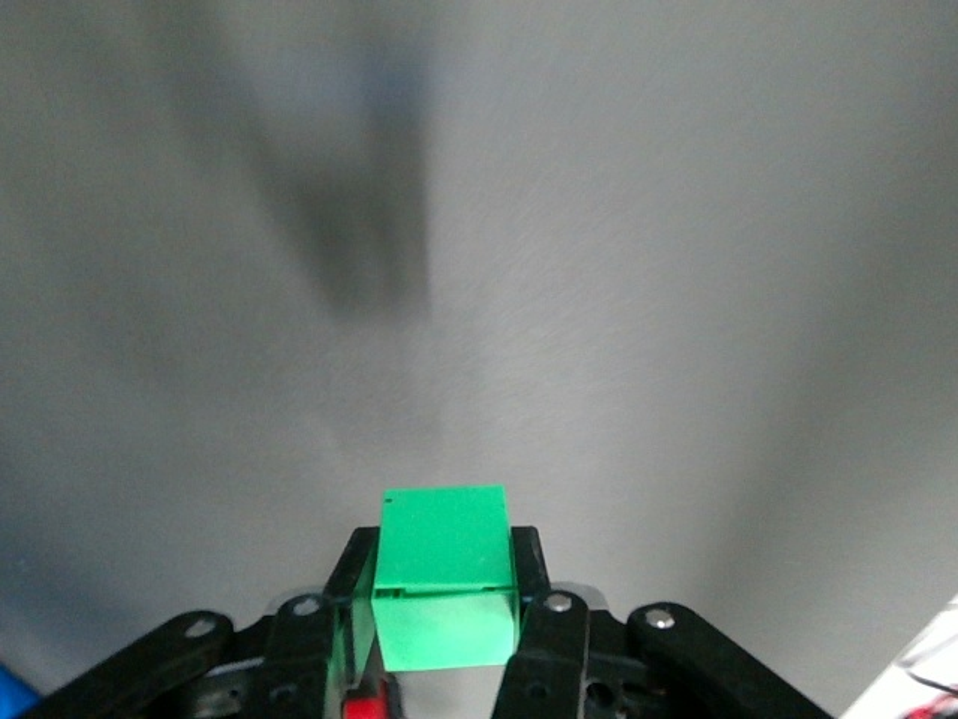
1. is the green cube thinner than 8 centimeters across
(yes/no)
yes
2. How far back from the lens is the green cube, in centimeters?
13.6 centimeters
